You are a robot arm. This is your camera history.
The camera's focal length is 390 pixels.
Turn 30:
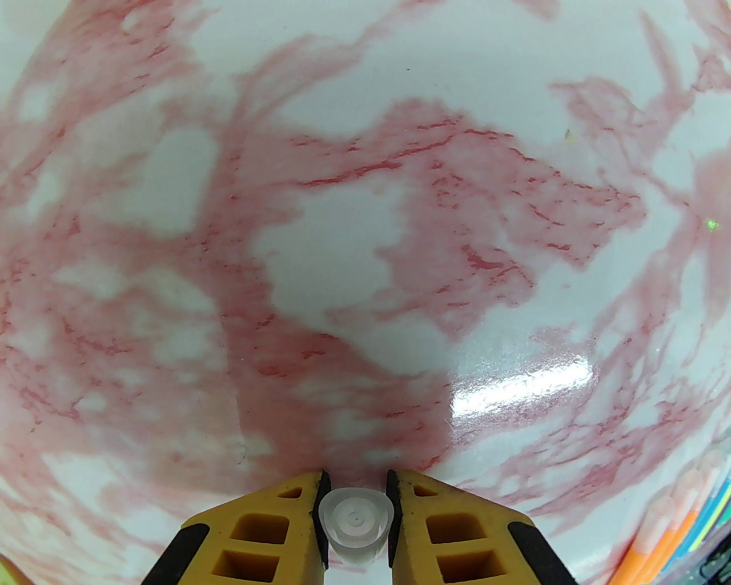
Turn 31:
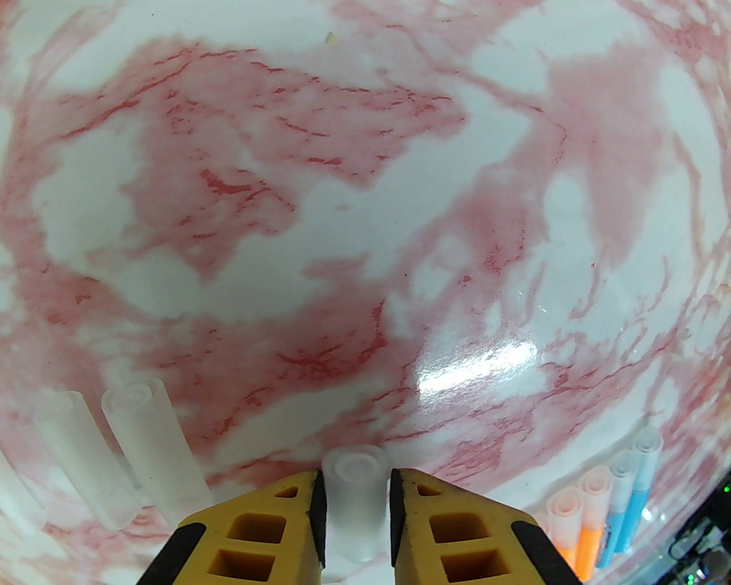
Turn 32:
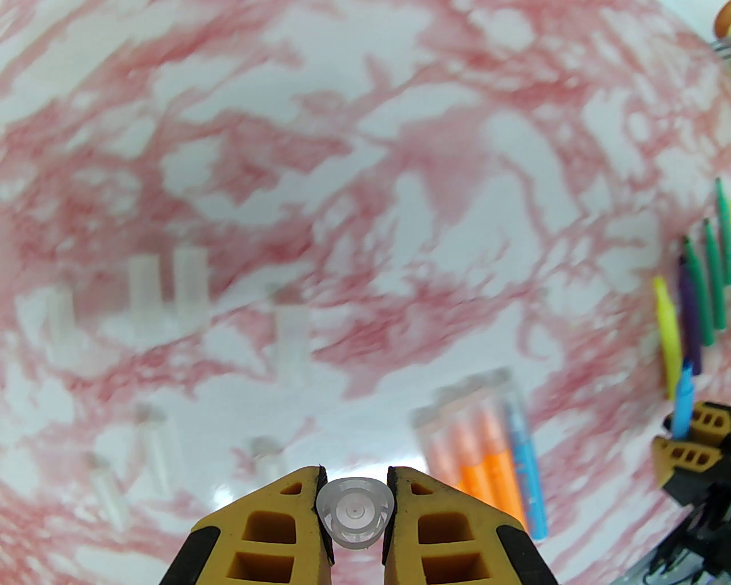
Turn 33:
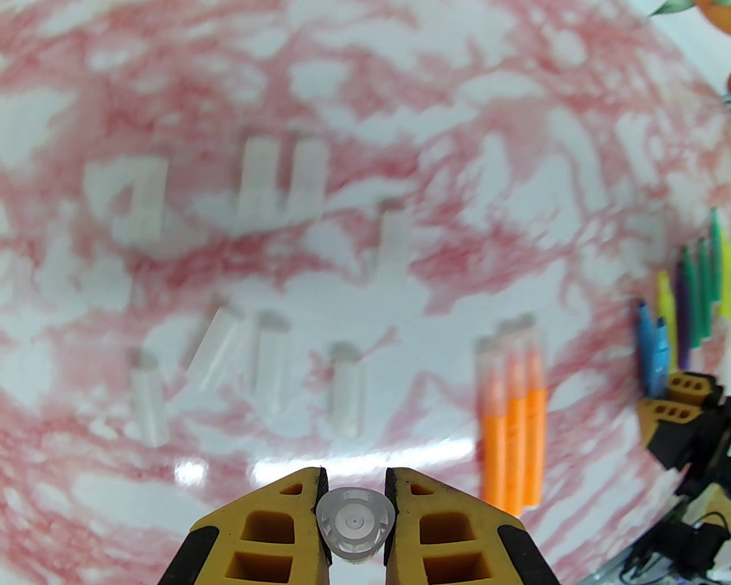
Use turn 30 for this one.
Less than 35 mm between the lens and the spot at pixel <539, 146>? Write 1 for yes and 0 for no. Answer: 0
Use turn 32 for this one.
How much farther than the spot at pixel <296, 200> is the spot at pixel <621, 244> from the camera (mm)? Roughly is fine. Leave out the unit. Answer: 43
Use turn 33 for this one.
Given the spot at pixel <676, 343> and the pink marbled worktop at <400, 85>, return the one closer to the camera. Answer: pink marbled worktop at <400, 85>
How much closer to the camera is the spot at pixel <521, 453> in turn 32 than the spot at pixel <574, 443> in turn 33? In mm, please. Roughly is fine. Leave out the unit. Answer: 50
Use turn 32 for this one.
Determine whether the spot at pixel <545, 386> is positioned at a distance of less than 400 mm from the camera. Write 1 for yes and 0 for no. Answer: 1
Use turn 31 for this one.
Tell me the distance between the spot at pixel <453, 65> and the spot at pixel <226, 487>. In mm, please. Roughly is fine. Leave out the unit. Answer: 111
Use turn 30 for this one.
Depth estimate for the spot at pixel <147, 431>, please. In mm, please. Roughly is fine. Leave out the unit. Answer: 84
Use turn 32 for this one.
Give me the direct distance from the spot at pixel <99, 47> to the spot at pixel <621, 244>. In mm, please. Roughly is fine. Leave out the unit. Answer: 350
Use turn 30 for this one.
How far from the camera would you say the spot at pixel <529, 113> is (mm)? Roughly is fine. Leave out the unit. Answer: 65
